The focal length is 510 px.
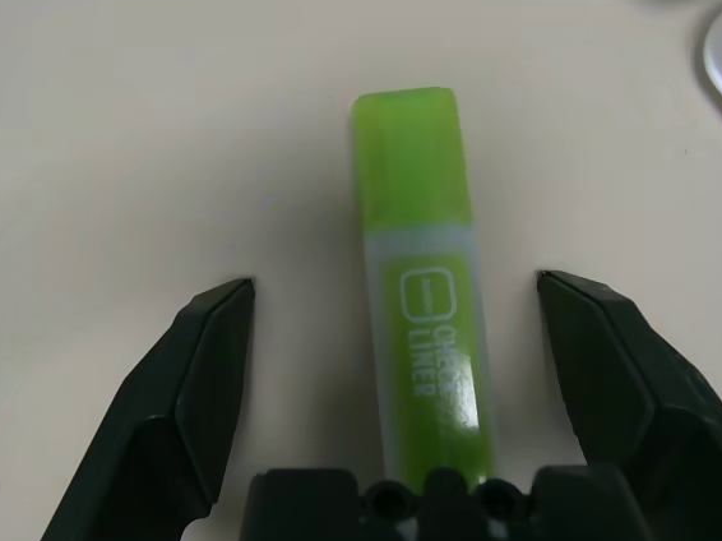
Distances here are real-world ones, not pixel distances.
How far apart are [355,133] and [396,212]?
2.3 cm

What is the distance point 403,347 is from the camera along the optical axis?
0.108 metres

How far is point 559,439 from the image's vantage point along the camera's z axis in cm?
11.3

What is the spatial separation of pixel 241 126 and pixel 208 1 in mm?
40

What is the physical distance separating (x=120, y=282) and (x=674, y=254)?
135 millimetres

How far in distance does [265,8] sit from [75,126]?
6.1 centimetres

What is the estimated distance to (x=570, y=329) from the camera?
10.4cm

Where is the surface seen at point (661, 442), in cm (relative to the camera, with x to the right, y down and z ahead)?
(4.6, 2.6, 7.6)

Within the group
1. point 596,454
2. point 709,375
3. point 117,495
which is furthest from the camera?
point 709,375

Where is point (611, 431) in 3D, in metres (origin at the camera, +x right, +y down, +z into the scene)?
(0.043, 0.028, 0.087)

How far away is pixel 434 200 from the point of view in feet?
0.367

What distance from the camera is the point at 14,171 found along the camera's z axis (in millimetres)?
133

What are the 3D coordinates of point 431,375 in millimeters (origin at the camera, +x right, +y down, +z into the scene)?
(15, 22, 106)

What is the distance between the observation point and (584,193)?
0.405ft

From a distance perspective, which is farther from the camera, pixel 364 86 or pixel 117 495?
pixel 364 86

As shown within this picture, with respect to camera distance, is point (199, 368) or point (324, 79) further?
point (324, 79)

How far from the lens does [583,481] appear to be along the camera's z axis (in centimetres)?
6.3

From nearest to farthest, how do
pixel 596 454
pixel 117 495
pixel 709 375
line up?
pixel 117 495 → pixel 596 454 → pixel 709 375

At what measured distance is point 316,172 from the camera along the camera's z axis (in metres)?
0.128

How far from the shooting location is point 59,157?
133 millimetres

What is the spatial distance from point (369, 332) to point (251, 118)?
0.064 metres

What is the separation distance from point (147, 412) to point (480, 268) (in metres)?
0.079

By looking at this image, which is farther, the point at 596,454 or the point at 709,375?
the point at 709,375
